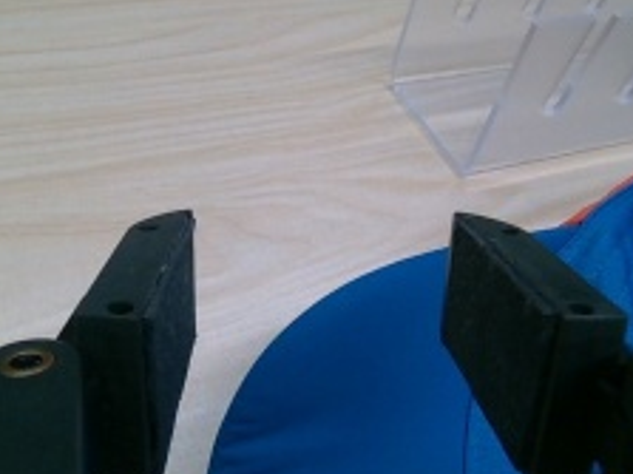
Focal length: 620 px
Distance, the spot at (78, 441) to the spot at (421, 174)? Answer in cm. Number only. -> 20.9
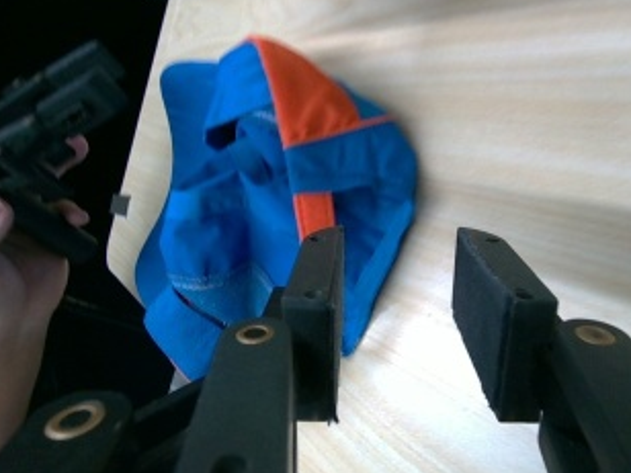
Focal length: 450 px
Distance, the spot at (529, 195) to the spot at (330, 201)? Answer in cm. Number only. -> 7.3
